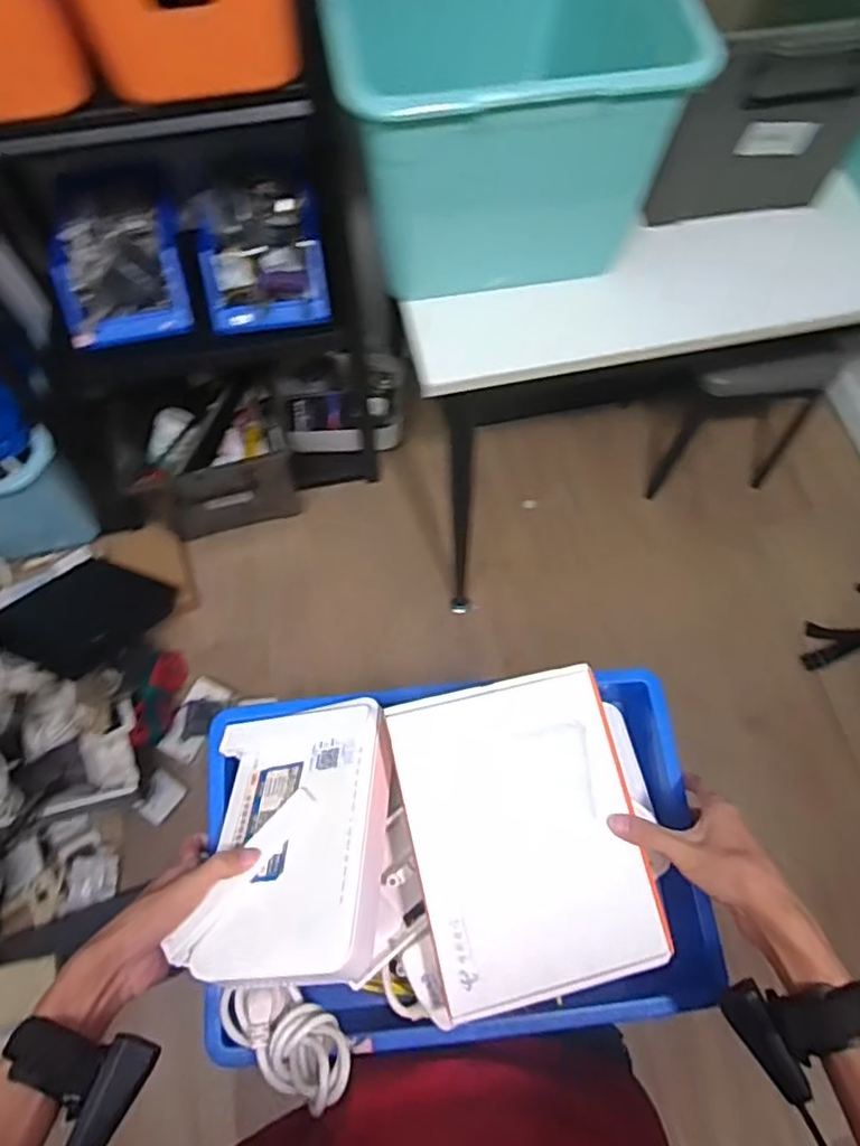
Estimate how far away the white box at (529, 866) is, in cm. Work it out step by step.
Endpoints: (486, 684), (553, 998)
Actual size ≈ 25.5 cm
Apparent size = sqrt((553 - 486)^2 + (998 - 684)^2) = 321 px
Focal length ≈ 690 px
Depth = focal length * actual size / apparent size = 690 * 25.5 / 321 = 54.8 cm
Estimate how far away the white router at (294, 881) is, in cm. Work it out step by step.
Endpoints: (283, 715), (283, 983)
Actual size ≈ 22.2 cm
Apparent size = 983 - 715 = 268 px
Depth = focal length * actual size / apparent size = 690 * 22.2 / 268 = 57.2 cm
